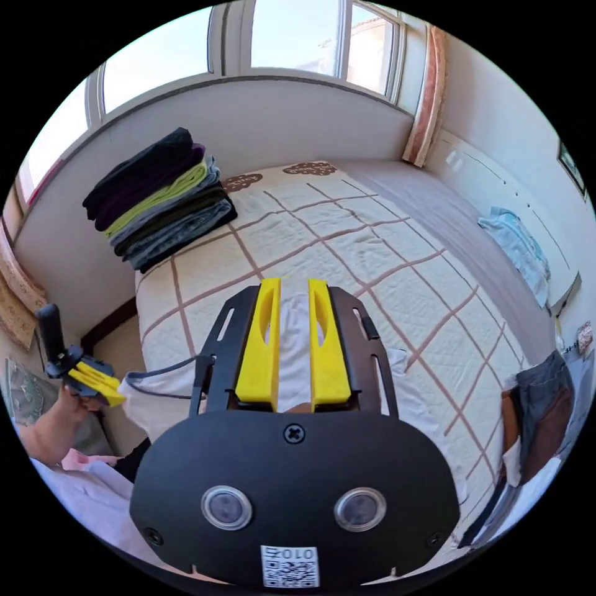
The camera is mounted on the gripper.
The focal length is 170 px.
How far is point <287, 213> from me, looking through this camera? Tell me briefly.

Roughly 54.9 centimeters from the viewpoint.

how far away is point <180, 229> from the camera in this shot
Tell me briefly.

Approximately 43.9 centimeters.

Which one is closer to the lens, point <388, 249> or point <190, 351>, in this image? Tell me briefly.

The closer one is point <190, 351>.

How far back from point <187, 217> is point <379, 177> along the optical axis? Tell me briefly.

Point <379, 177> is farther by 40.3 centimeters.

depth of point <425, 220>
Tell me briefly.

It's 62.3 centimeters away.

